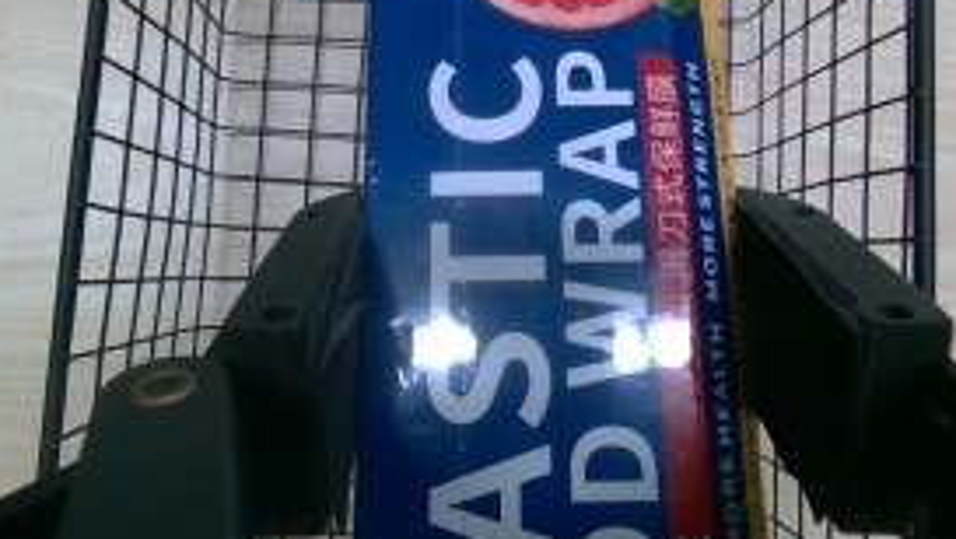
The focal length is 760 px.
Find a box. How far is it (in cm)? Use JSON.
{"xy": [558, 491], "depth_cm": 7.1}
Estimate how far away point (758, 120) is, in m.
0.22
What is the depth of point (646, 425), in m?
0.07
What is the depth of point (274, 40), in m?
0.21
